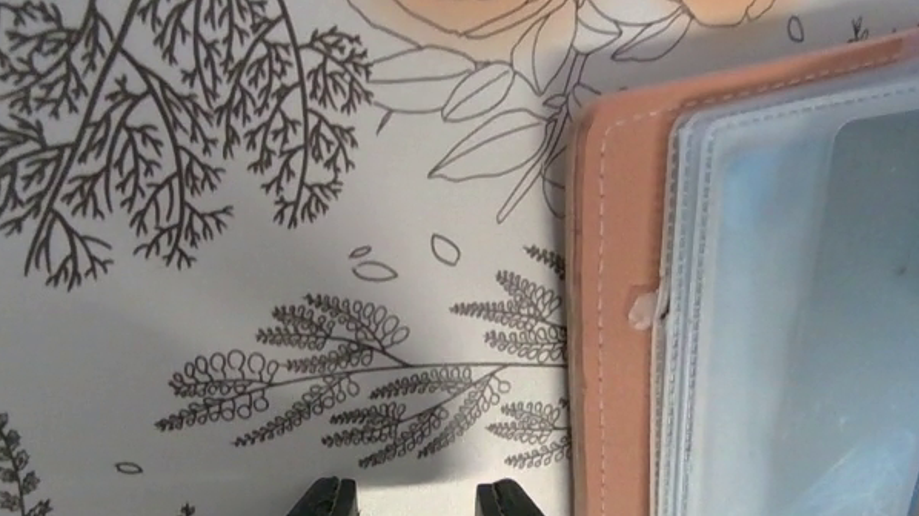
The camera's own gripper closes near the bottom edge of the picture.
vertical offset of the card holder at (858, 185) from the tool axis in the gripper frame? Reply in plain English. Approximately 4.1 centimeters up.
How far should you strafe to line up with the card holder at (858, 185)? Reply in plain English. Roughly 6.7 centimeters right for the card holder at (858, 185).
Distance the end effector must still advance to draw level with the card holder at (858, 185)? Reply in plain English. 2.6 centimeters forward.
